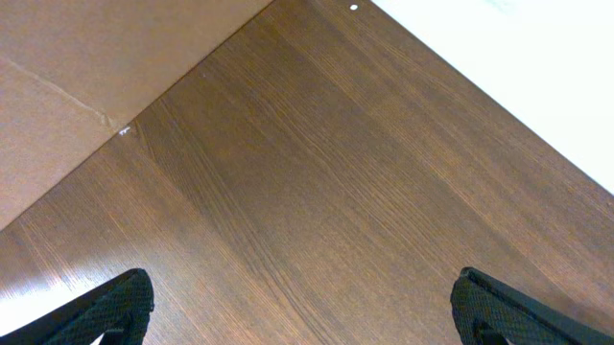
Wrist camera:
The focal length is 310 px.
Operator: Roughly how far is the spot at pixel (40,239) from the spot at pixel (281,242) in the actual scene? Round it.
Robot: 0.35 metres
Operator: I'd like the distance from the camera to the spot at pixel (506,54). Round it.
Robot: 0.40 metres
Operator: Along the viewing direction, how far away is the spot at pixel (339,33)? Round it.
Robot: 0.50 metres
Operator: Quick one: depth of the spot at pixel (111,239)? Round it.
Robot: 0.44 metres
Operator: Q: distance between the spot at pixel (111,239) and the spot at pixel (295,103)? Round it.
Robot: 0.33 metres
